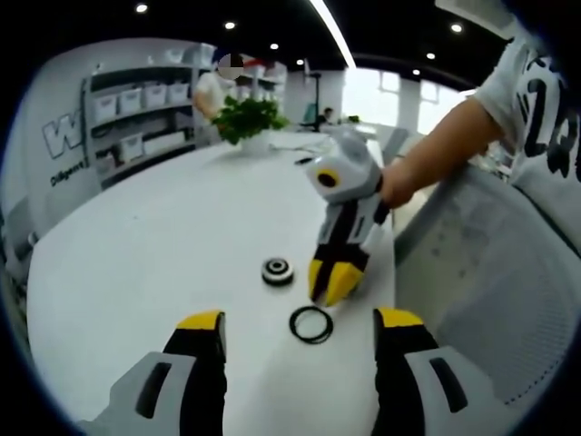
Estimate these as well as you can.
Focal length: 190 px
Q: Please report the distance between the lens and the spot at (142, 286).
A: Estimated at 21.2 centimetres.
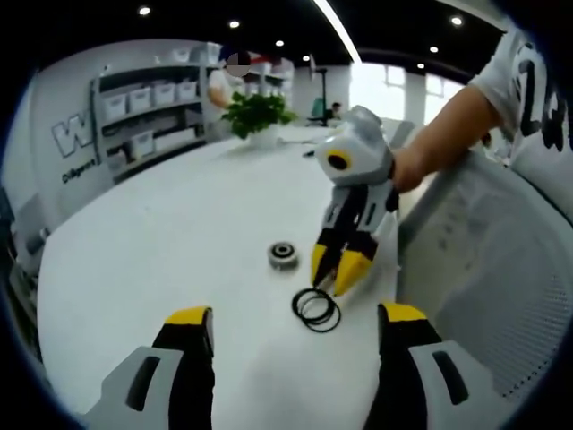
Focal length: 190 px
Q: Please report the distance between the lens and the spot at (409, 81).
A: Estimated at 328.9 centimetres.
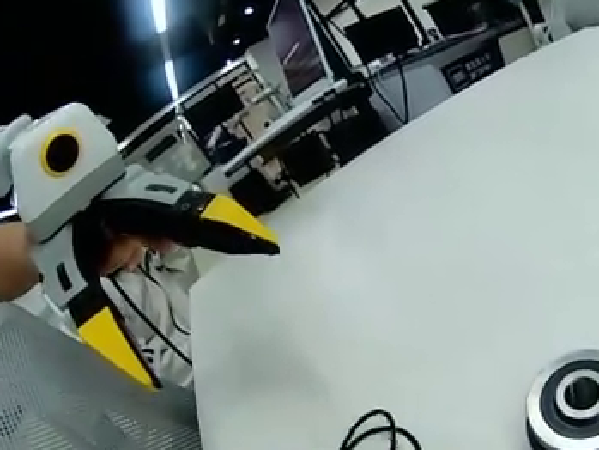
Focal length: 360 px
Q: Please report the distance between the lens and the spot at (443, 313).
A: Estimated at 18.1 centimetres.
